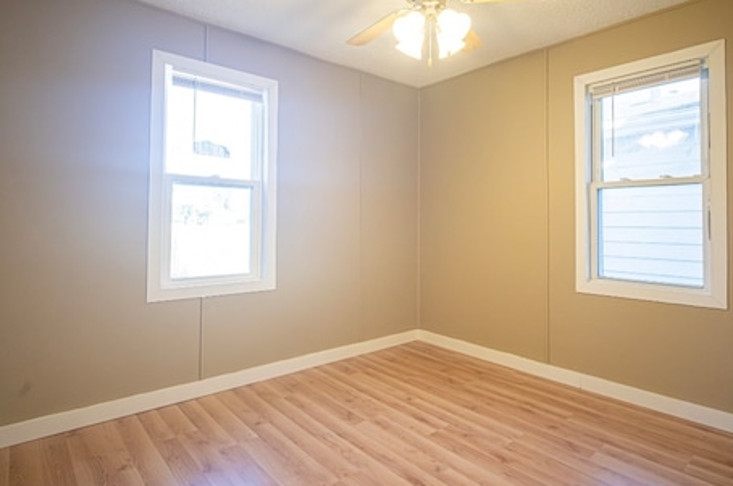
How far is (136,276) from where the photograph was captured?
9.34 ft

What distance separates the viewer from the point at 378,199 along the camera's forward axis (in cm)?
416

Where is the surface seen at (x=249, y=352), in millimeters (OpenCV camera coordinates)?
(-902, 839, 3378)

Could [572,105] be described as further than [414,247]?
No

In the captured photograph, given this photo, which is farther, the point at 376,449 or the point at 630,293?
the point at 630,293

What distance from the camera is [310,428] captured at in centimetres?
265

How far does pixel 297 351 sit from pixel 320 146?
5.87 feet

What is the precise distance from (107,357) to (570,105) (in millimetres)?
3716

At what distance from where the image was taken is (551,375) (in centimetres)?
334

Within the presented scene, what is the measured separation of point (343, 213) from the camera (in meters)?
3.89

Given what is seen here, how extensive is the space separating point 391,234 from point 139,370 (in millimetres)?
2417

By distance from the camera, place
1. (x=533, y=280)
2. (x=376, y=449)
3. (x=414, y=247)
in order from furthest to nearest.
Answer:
(x=414, y=247) > (x=533, y=280) > (x=376, y=449)

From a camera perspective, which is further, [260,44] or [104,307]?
[260,44]

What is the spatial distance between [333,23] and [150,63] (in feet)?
4.23

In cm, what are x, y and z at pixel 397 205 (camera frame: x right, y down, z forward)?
(34, -41, 432)

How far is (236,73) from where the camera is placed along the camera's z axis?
318cm

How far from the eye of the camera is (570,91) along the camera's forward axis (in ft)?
10.2

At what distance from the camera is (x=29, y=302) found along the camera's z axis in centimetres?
251

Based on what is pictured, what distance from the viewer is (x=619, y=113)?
2945 mm

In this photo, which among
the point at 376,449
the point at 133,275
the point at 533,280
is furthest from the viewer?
the point at 533,280

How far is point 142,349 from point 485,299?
2.75 m

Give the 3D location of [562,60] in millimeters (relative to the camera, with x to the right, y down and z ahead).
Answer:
(1574, -1467, 3142)

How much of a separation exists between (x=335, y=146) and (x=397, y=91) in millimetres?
1042
